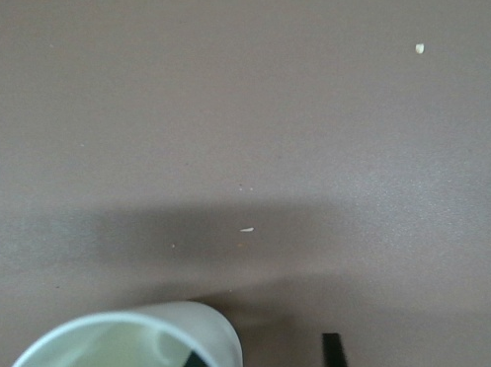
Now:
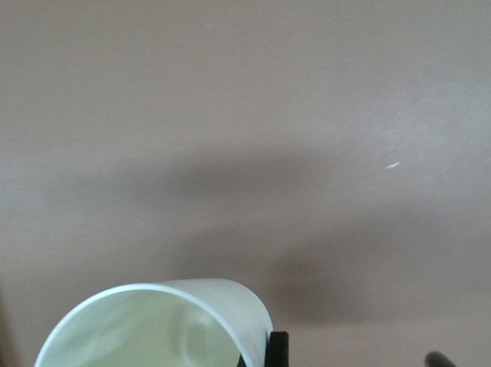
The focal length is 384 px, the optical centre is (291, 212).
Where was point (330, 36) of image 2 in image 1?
[187, 73]
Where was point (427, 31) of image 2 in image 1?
[296, 79]
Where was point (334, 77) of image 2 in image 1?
[187, 119]
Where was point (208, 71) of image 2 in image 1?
[43, 97]
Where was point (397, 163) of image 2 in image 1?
[252, 227]
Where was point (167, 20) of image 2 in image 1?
[3, 34]
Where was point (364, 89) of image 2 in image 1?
[220, 136]
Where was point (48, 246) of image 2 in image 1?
out of view
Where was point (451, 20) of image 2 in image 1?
[324, 70]
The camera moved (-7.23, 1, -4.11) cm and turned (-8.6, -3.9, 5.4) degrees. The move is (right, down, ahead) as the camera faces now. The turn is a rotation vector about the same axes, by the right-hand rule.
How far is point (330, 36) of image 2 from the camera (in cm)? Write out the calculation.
Same point in image 1: (187, 73)
Lens distortion: small
With the camera's turn undone = (187, 73) rotated by (8.6, 3.9, -5.4) degrees = (193, 17)
Disparity in x = 193 - 330 = -137 px
Pixels from centre = 193 - 291 = -98 px
Depth = (focal length · move right - pixels from centre · move ahead) / disparity = (384 · (-7.23) - (-98) · (-4.11)) / (-137) = (-2776.32 - 402.78) / (-137) = -3179.1 / (-137) = 23.2 cm
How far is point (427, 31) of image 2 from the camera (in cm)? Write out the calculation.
Same point in image 1: (296, 79)
Lens distortion: small
With the camera's turn undone = (296, 79) rotated by (8.6, 3.9, -5.4) degrees = (307, 9)
Disparity in x = 307 - 427 = -120 px
Pixels from centre = 307 - 291 = 16 px
Depth = (focal length · move right - pixels from centre · move ahead) / disparity = (384 · (-7.23) - 16 · (-4.11)) / (-120) = (-2776.32 - (-65.76)) / (-120) = -2710.56 / (-120) = 22.6 cm
